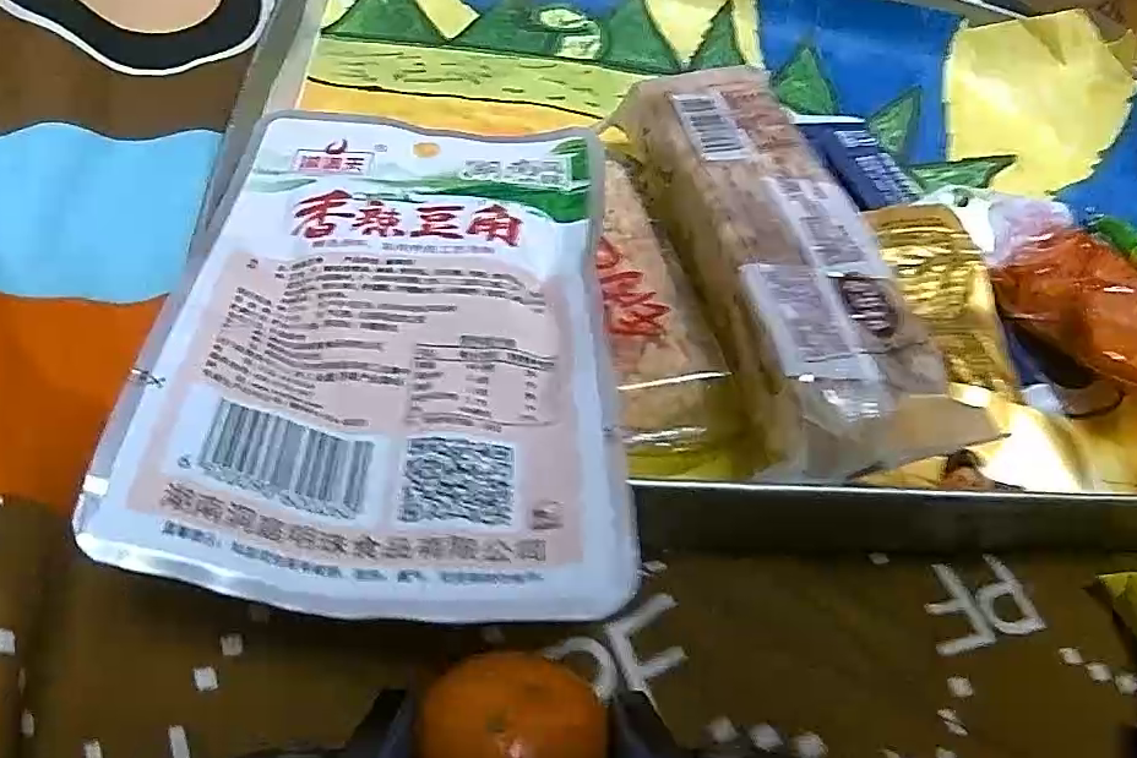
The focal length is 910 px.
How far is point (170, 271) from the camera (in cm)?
23.6
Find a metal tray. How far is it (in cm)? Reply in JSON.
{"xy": [970, 513], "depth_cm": 18.7}
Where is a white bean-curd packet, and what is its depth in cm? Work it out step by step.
Pixel: (382, 369)
Edges: (147, 350), (613, 389)
Size in pixels = √((613 − 147)² + (389 − 350)²) = 468 px
True size ≈ 9.4 cm
Depth = focal length × true size ÷ size in pixels = 910 × 9.4 ÷ 468 = 18.3 cm
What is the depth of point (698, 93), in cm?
23.2
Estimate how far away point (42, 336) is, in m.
0.206
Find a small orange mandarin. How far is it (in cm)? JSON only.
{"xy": [512, 740], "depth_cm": 13.4}
